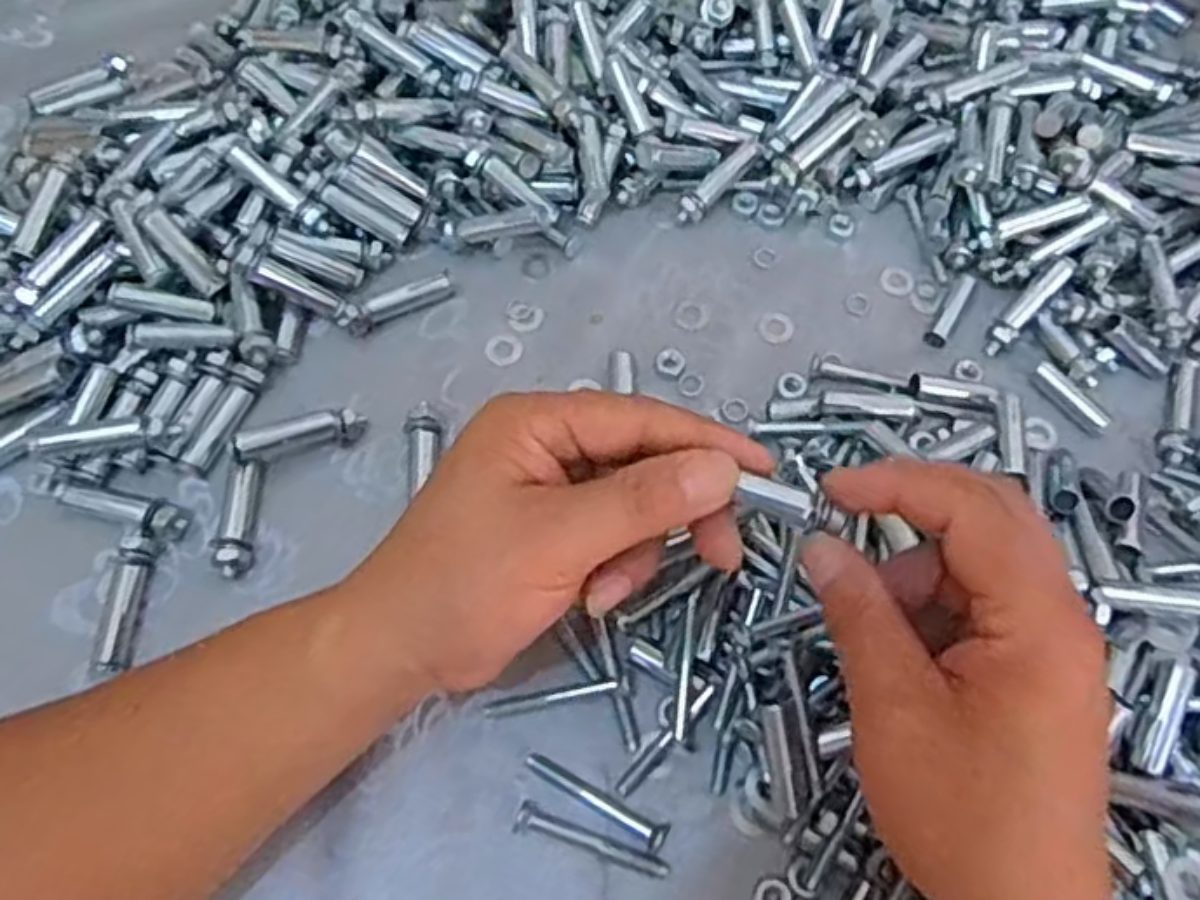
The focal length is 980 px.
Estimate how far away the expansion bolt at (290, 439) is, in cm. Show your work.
Opposite edges: (231, 451), (367, 421)
Actual size ≈ 5.8 cm
Size in pixels = sqrt((367 - 231)^2 + (451 - 421)^2) = 139 px
Depth = focal length * actual size / size in pixels = 980 * 5.8 / 139 = 40.9 cm
